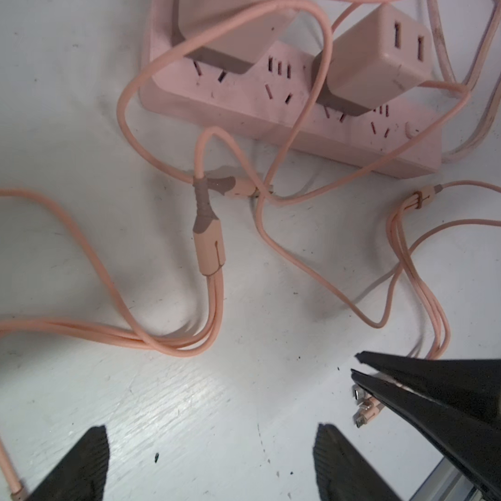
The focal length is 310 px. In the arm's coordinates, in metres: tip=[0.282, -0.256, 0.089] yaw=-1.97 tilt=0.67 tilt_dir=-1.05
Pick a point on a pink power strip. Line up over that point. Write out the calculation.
Pink power strip: at (255, 118)
Spot straight below the gripper: (150, 373)
Offset right in the picture ≈ 0.049 m
Offset up in the picture ≈ 0.128 m
Picture right, in the arm's axes = (cos(yaw), sin(yaw)) = (cos(-1.97), sin(-1.97)) = (-0.389, -0.921)
Picture up, in the arm's axes = (-sin(yaw), cos(yaw)) = (0.921, -0.389)
Move = offset right * picture right + offset up * picture up = 0.049 * (-0.389, -0.921) + 0.128 * (0.921, -0.389) = (0.099, -0.095) m
Goal = tip + move = (0.282, -0.256) + (0.099, -0.095) = (0.381, -0.351) m
Length of the move = sqrt(0.099^2 + (-0.095)^2) = 0.137 m
Lined up before moving (within 0.02 m)? 0.137 >= 0.02, so no
